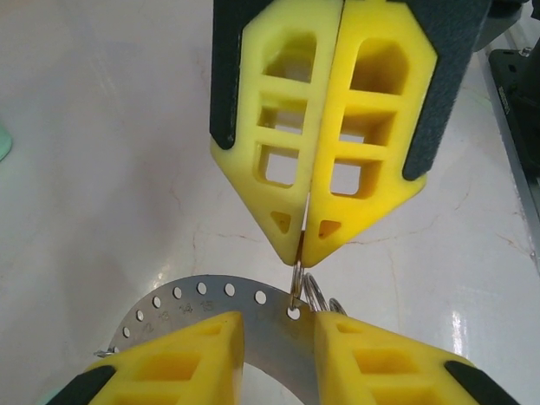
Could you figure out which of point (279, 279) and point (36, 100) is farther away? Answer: Point (36, 100).
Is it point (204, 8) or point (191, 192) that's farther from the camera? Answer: Point (204, 8).
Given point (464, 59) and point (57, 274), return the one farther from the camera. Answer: Point (57, 274).
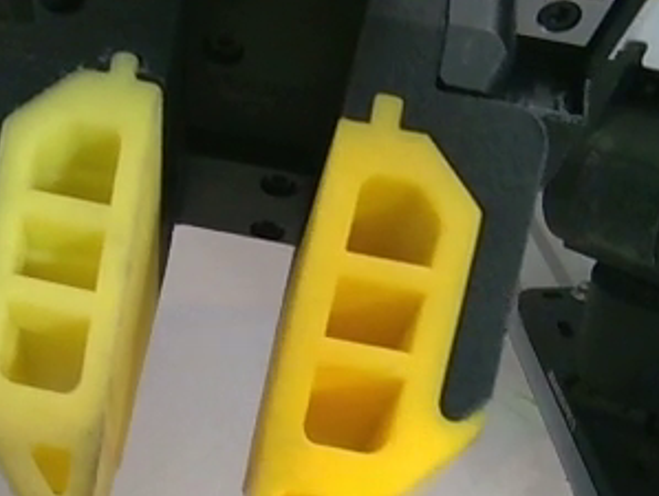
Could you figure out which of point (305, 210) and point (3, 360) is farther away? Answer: Point (305, 210).
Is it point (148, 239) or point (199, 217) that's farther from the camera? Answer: Point (199, 217).
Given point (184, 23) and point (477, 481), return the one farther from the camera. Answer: Point (477, 481).
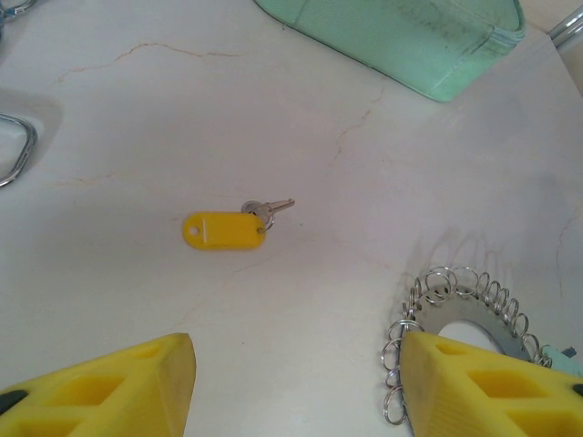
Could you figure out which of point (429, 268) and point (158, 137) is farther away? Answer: Point (429, 268).
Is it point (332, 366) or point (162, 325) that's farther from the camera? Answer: Point (332, 366).
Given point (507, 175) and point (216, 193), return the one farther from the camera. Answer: Point (507, 175).
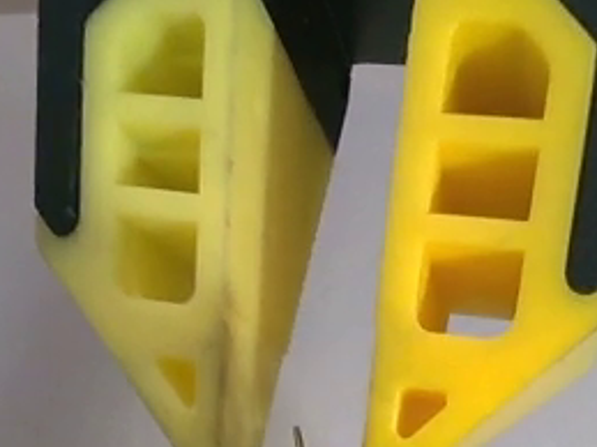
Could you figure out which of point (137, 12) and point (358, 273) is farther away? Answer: Point (358, 273).
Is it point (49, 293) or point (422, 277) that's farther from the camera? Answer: Point (49, 293).
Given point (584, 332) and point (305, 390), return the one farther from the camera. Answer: Point (305, 390).
